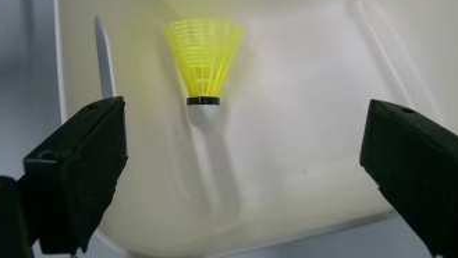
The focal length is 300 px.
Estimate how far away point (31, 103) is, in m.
0.265
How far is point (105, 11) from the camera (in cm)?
18.1
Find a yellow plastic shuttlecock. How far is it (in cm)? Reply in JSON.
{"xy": [205, 38], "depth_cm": 22.6}
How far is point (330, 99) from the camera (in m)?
0.259
